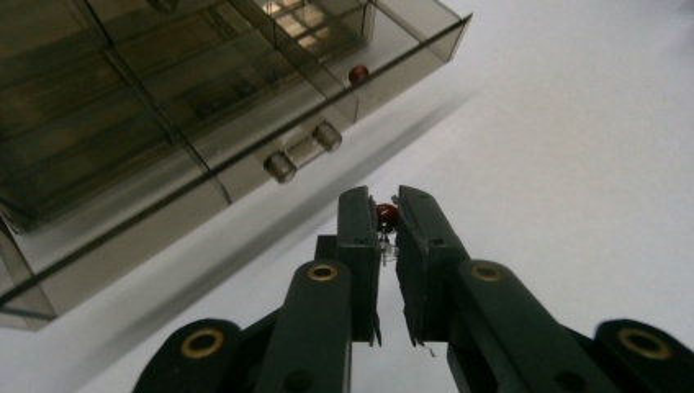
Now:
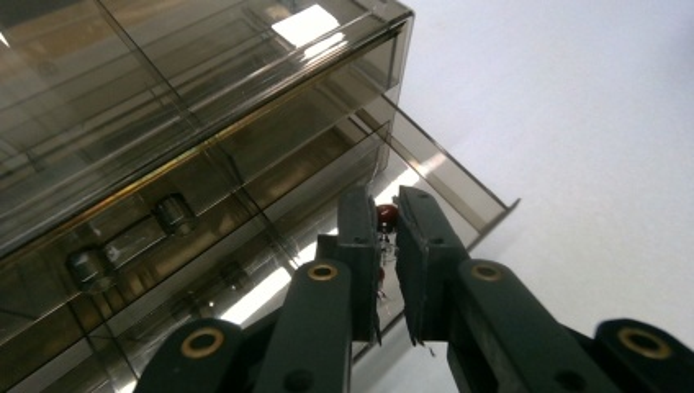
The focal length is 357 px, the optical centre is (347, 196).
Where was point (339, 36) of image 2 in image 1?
out of view
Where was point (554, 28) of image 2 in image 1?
out of view
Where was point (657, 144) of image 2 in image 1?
[595, 39]
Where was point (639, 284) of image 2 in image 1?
[574, 126]
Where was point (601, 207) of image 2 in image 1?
[547, 77]
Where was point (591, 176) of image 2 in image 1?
[541, 57]
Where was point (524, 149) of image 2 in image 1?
[487, 38]
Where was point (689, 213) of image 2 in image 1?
[617, 84]
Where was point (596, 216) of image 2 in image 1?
[543, 83]
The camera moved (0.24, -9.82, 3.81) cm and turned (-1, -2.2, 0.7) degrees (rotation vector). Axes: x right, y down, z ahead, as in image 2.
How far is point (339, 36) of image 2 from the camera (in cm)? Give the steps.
Same point in image 1: out of view, so can't triangulate
Depth ≈ 11.9 cm
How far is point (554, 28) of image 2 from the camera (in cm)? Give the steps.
Same point in image 1: out of view, so can't triangulate
Depth ≈ 28.6 cm
